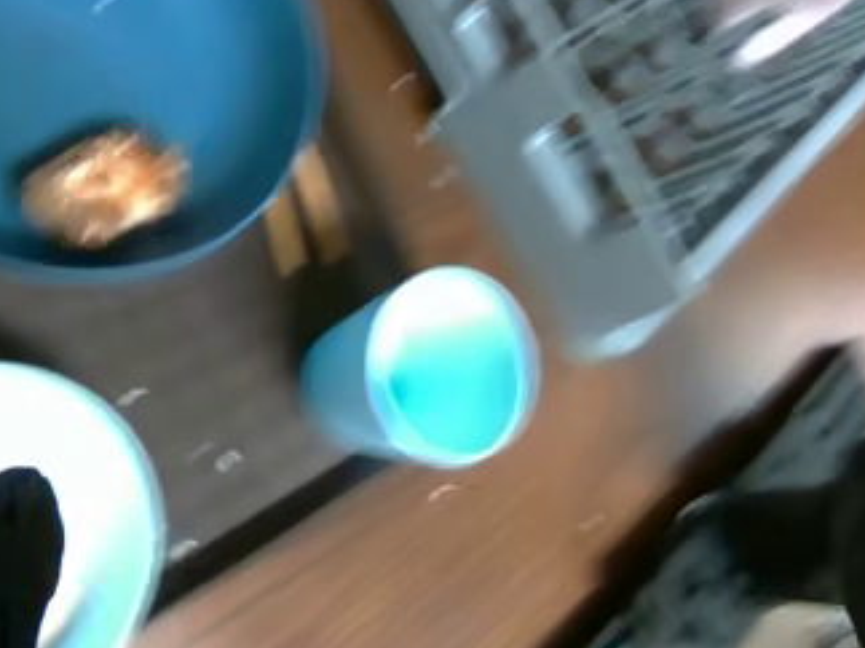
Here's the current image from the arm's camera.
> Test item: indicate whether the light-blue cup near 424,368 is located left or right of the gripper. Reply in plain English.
For alignment with the light-blue cup near 424,368, the direction of travel is left.
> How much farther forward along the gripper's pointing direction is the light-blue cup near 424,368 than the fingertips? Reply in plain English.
To be level with the light-blue cup near 424,368, the gripper must still advance 0.256m.
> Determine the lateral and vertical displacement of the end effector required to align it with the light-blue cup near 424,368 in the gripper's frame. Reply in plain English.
The alignment correction needed for the light-blue cup near 424,368 in gripper coordinates is 0.015m to the left and 0.169m down.
